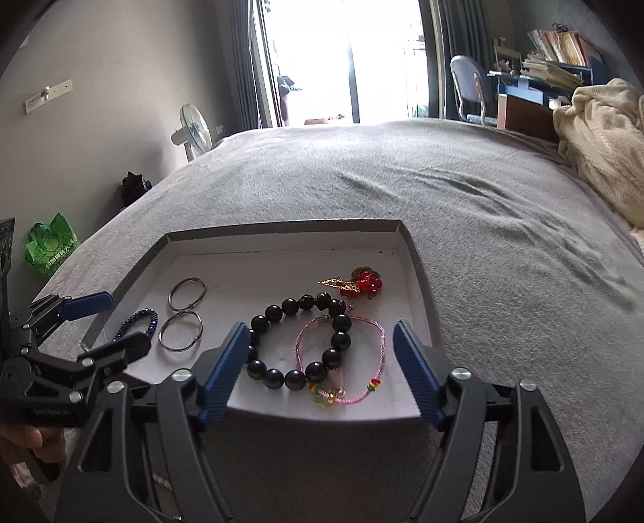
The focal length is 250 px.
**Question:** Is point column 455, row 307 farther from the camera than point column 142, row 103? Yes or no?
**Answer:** No.

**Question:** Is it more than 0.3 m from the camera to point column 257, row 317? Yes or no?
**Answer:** No.

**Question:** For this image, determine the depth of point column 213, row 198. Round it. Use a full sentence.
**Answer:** The z-distance from the camera to point column 213, row 198 is 0.43 m.

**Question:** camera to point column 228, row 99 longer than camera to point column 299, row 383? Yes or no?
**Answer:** Yes.

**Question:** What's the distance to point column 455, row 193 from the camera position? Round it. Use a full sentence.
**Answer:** From the lens, point column 455, row 193 is about 0.35 m away.

